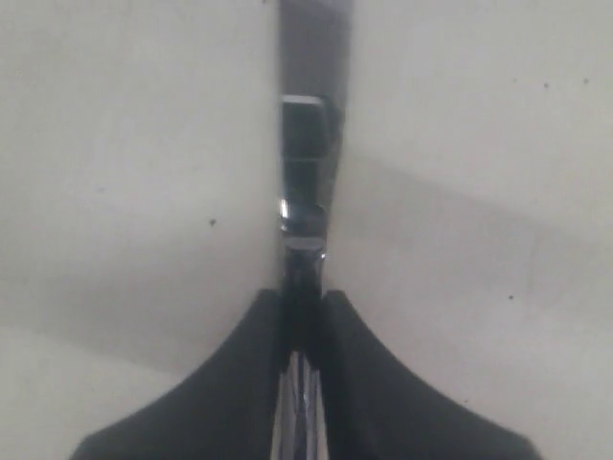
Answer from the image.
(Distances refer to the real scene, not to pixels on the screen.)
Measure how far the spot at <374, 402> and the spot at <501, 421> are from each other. Approx. 88 mm
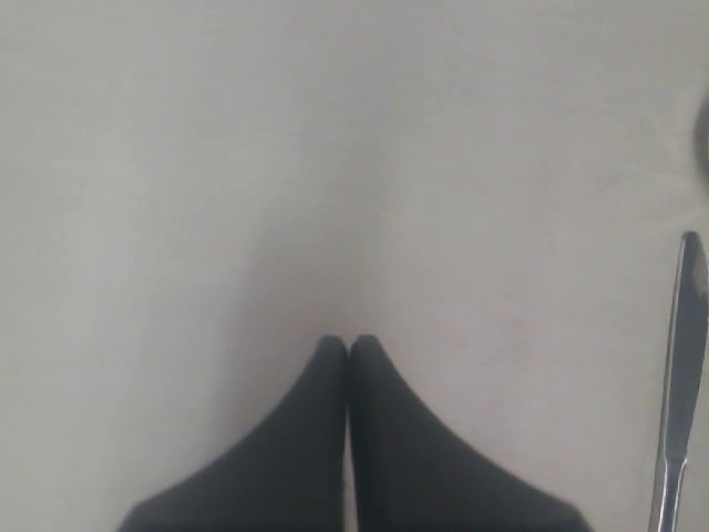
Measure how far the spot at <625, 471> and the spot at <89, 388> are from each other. Approx. 226 mm
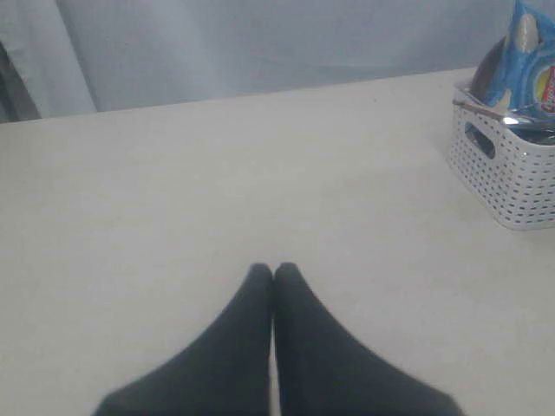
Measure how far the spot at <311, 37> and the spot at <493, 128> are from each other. Approx. 426 mm
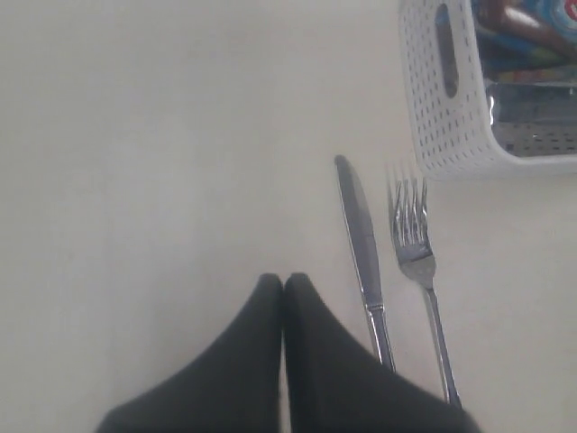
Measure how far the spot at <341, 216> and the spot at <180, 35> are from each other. Approx. 157 mm
